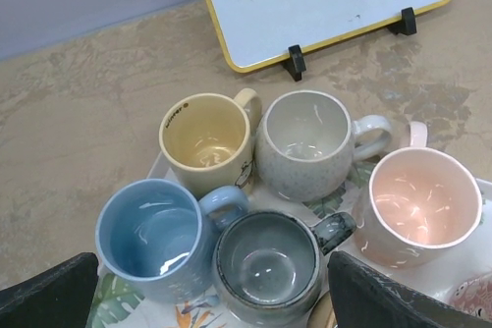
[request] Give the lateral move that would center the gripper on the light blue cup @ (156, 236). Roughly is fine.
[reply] 68 mm to the left
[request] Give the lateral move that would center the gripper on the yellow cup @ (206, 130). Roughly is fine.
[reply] 16 mm to the left
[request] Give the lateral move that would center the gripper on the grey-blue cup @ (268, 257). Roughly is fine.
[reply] 43 mm to the right
